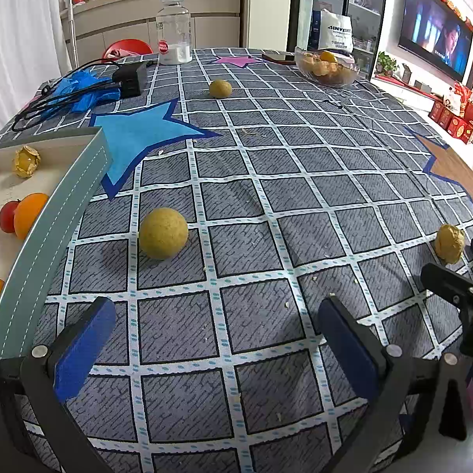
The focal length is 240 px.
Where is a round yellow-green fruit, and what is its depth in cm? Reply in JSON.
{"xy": [164, 226], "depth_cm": 11.7}
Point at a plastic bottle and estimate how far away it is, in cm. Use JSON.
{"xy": [177, 42], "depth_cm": 35.5}
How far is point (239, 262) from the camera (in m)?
0.128
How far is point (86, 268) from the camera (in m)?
0.125
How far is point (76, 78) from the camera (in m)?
0.291
